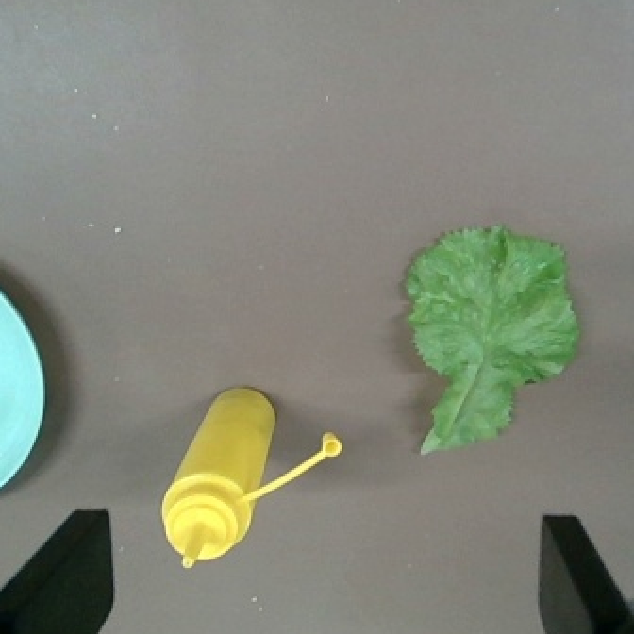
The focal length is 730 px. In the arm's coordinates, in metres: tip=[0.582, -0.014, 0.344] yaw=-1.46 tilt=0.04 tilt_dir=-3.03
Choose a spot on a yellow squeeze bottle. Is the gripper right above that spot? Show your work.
Yellow squeeze bottle: pixel (219, 476)
Where the gripper would land: (361, 272)
Error right in the picture ~ -0.075 m
Error up in the picture ~ -0.088 m
Picture right, in the arm's axes = (cos(yaw), sin(yaw)) = (cos(-1.46), sin(-1.46)) = (0.111, -0.994)
Picture up, in the arm's axes = (-sin(yaw), cos(yaw)) = (0.994, 0.111)
Move = error right * picture right + error up * picture up = -0.075 * (0.111, -0.994) + (-0.088) * (0.994, 0.111) = (-0.096, 0.065) m
Goal = tip + move = (0.582, -0.014) + (-0.096, 0.065) = (0.486, 0.051) m
Distance to move = sqrt((-0.096)**2 + 0.065**2) = 0.116 m
Lined up (within 0.02 m)? 0.116 >= 0.02, so no
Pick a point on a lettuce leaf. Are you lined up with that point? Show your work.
Lettuce leaf: pixel (489, 329)
Where the gripper would land: (361, 272)
Error right in the picture ~ 0.087 m
Error up in the picture ~ -0.039 m
Picture right, in the arm's axes = (cos(yaw), sin(yaw)) = (cos(-1.46), sin(-1.46)) = (0.111, -0.994)
Picture up, in the arm's axes = (-sin(yaw), cos(yaw)) = (0.994, 0.111)
Move = error right * picture right + error up * picture up = 0.087 * (0.111, -0.994) + (-0.039) * (0.994, 0.111) = (-0.029, -0.091) m
Goal = tip + move = (0.582, -0.014) + (-0.029, -0.091) = (0.553, -0.105) m
Distance to move = sqrt((-0.029)**2 + (-0.091)**2) = 0.096 m
Lined up (within 0.02 m)? 0.096 >= 0.02, so no
